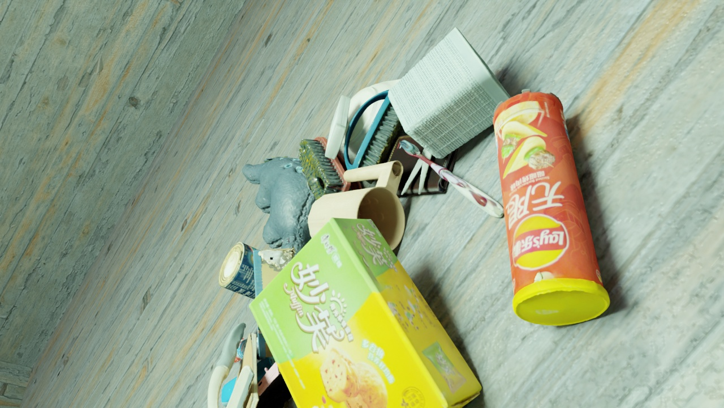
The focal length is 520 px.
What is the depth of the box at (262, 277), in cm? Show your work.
Edges: (267, 249), (270, 356)
Physical span across the view ≈ 14.7 cm
Span in the image = √((270 - 267)² + (356 - 249)²) = 107 px
Depth = focal length × physical span / span in the image = 520 × 14.7 / 107 = 71.4 cm
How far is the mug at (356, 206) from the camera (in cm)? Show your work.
Edges: (308, 215), (405, 215)
Physical span across the view ≈ 12.8 cm
Span in the image = 405 - 308 = 97 px
Depth = focal length × physical span / span in the image = 520 × 12.8 / 97 = 68.6 cm
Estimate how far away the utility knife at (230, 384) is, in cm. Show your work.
Edges: (220, 400), (273, 359)
Physical span across the view ≈ 10.3 cm
Span in the image = √((273 - 220)² + (400 - 359)²) = 67 px
Depth = focal length × physical span / span in the image = 520 × 10.3 / 67 = 79.9 cm
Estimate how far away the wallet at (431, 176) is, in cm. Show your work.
Edges: (387, 160), (455, 160)
Physical span across the view ≈ 9.0 cm
Span in the image = 455 - 387 = 68 px
Depth = focal length × physical span / span in the image = 520 × 9.0 / 68 = 68.8 cm
